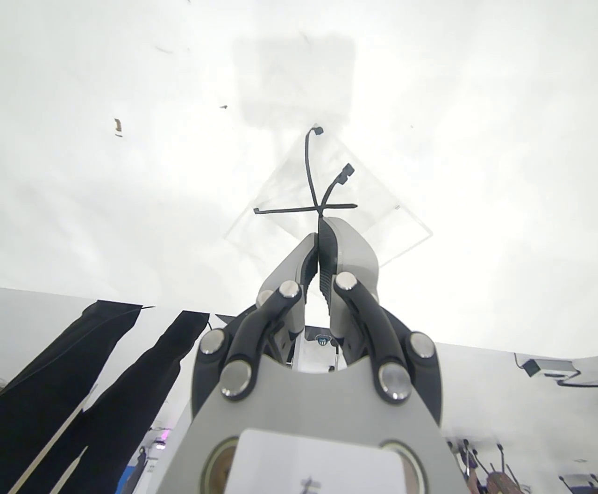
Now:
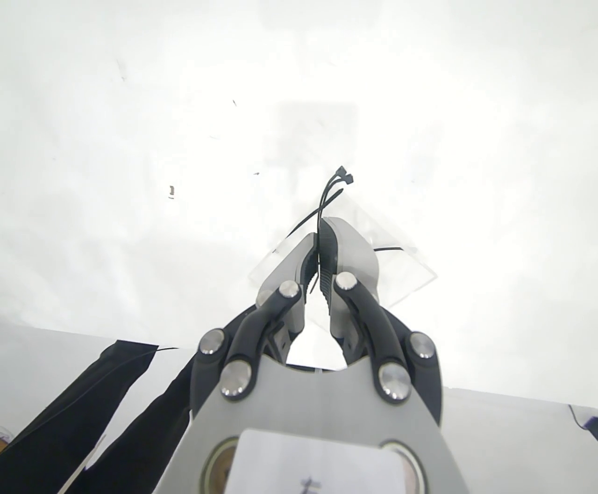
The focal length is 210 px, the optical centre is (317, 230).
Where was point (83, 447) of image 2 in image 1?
[77, 394]
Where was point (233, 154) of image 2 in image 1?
[192, 75]
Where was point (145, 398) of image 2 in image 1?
[135, 350]
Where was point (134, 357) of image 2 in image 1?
[118, 314]
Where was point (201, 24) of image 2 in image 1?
out of view
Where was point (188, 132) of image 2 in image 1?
[128, 37]
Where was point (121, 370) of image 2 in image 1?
[106, 326]
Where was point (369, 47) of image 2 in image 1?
out of view
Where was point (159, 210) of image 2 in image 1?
[105, 151]
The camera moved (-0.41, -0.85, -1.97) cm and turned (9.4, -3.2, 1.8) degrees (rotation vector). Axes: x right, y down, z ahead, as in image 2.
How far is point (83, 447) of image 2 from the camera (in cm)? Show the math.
In image 1: (77, 394)
Lens distortion: too large to triangulate
Depth by eye ≈ 49.5 cm
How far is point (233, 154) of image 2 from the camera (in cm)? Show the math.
In image 1: (192, 75)
Lens distortion: small
Corrected for the turn = (192, 75) rotated by (-9.4, 3.2, -1.8) degrees = (214, 130)
Parallax in y = 130 - 154 = -24 px
Pixels from centre = 130 - 230 = -100 px
Depth = (focal length × move down - pixels from centre × move ahead) / parallax = (210 × (-0.85) - (-100) × (-1.97)) / (-24) = (-178.5 - 197) / (-24) = -375.5 / (-24) = 15.6 cm
